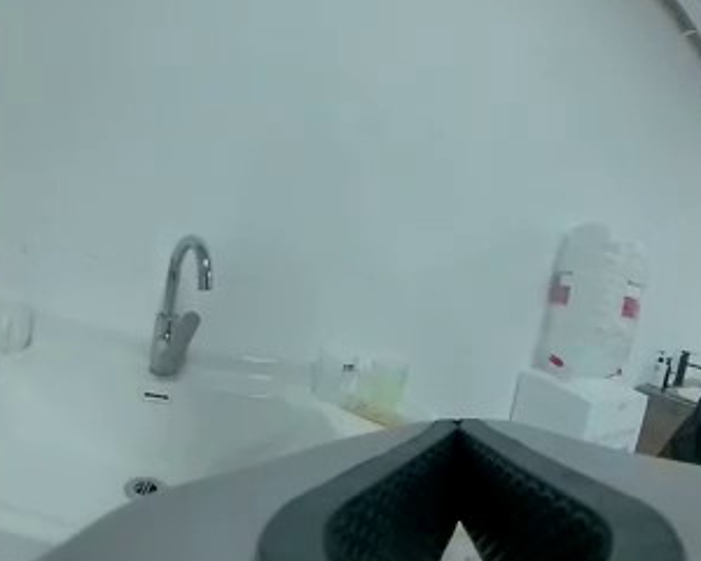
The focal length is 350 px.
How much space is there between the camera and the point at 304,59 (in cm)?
67.8

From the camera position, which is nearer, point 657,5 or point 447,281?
point 447,281

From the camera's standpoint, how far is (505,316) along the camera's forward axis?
92.6 centimetres

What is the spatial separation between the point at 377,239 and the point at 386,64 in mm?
406

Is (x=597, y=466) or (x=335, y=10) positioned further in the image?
(x=335, y=10)

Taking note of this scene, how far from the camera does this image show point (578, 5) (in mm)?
856

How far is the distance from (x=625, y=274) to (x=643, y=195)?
18.49 inches

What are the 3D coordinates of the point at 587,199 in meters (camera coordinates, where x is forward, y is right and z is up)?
(0.970, 0.773, 0.267)

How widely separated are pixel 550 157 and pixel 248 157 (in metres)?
0.828

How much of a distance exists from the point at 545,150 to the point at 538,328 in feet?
1.810

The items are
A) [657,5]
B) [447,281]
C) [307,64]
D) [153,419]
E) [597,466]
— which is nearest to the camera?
[597,466]

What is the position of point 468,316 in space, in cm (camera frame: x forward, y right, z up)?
(88.6, 30.3, -9.9)

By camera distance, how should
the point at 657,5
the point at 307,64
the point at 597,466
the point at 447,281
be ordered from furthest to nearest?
the point at 657,5 → the point at 447,281 → the point at 307,64 → the point at 597,466

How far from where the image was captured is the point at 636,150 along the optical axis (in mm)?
1031

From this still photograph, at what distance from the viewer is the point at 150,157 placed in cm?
63.0

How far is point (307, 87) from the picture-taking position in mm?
690

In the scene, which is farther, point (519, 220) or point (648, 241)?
point (648, 241)

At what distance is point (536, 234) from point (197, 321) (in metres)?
0.874

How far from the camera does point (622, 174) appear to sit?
1.013 meters

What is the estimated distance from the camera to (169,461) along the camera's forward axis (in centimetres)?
57.0

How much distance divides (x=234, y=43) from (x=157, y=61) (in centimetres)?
15.2

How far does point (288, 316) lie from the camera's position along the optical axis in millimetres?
752

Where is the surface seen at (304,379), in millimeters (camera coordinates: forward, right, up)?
(761, -100, -209)
